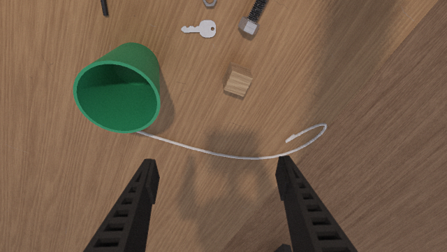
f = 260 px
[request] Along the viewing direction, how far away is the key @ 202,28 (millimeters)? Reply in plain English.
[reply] The key @ 202,28 appears at a camera distance of 283 mm.
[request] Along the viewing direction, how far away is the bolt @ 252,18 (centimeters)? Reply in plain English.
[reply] Looking through the camera, the bolt @ 252,18 is about 27.1 cm away.
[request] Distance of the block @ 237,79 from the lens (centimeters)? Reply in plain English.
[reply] Along the camera's viewing axis, the block @ 237,79 is 29.5 cm out.
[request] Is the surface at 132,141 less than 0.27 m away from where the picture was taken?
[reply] No
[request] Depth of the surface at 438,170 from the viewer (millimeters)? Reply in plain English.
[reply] Relative to the camera, the surface at 438,170 sits at a depth of 1829 mm.
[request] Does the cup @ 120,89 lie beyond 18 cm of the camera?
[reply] Yes
